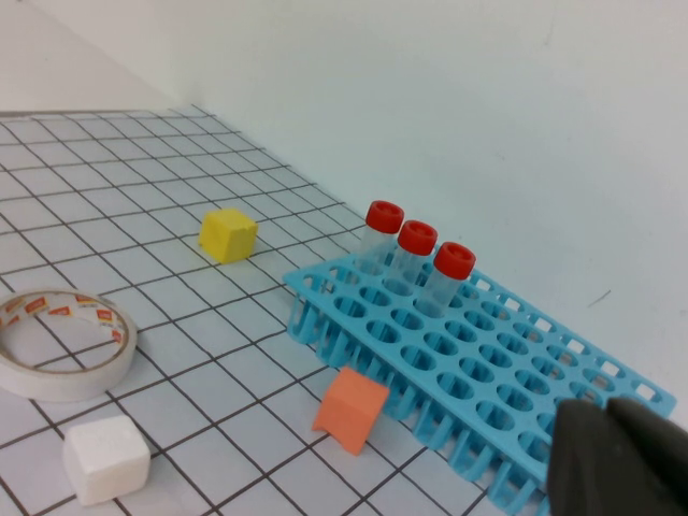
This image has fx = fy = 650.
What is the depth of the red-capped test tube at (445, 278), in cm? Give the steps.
Actual size ≈ 6.0 cm
Edges: (427, 315), (462, 246)
Size in the image = √((462 - 427)² + (315 - 246)²) = 77 px
Distance from the camera = focal length · actual size / size in the image = 650 · 6.0 / 77 = 50.6 cm
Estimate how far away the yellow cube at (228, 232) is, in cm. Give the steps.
Actual size ≈ 4.9 cm
Edges: (220, 261), (235, 208)
Size in the image = √((235 - 220)² + (261 - 208)²) = 55 px
Distance from the camera = focal length · actual size / size in the image = 650 · 4.9 / 55 = 57.9 cm
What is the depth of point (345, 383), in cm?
42.4
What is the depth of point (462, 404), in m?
0.42
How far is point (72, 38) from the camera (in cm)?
96.4
